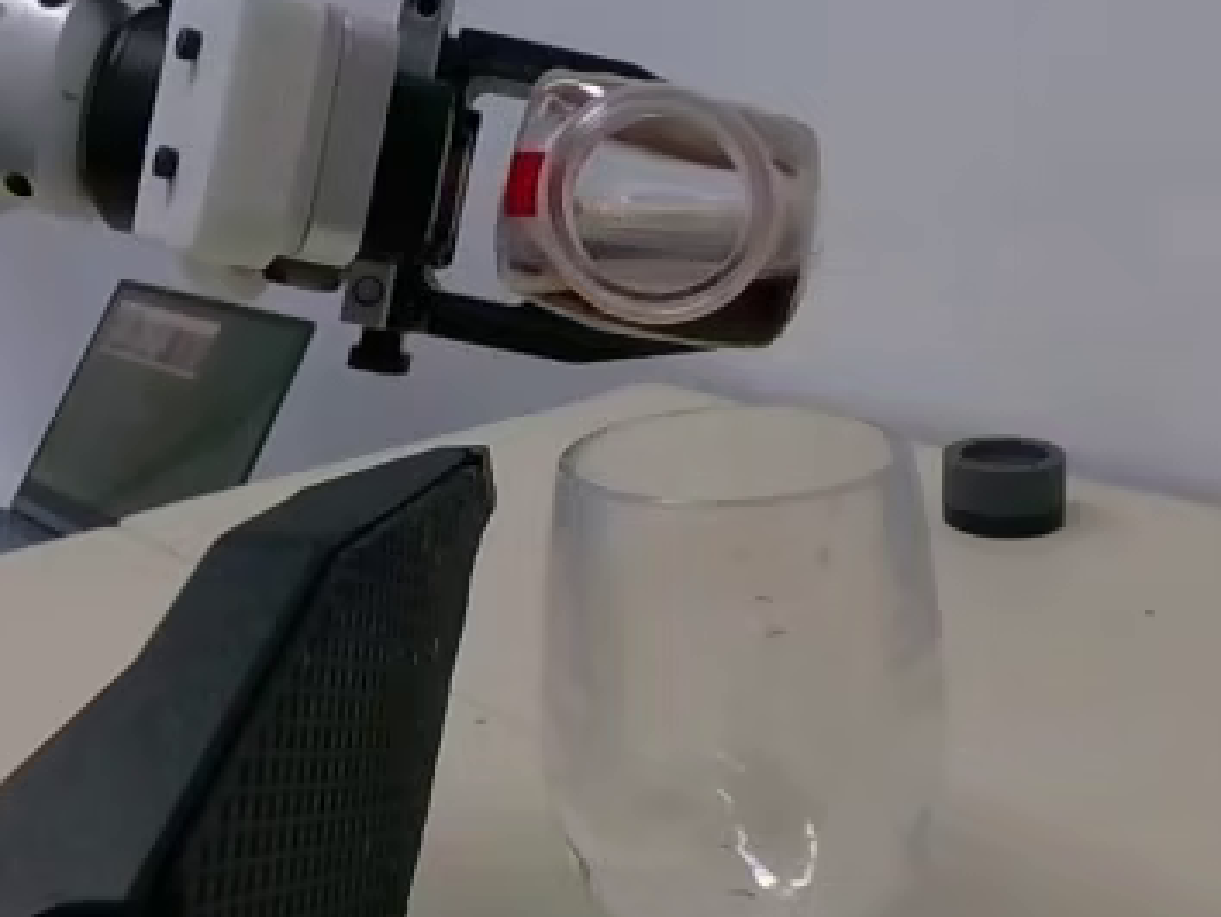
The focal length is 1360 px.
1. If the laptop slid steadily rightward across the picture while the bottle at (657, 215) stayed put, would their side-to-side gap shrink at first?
Yes
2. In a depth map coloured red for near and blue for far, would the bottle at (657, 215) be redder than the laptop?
Yes
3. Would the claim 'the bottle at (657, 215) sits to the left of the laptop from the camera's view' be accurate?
No
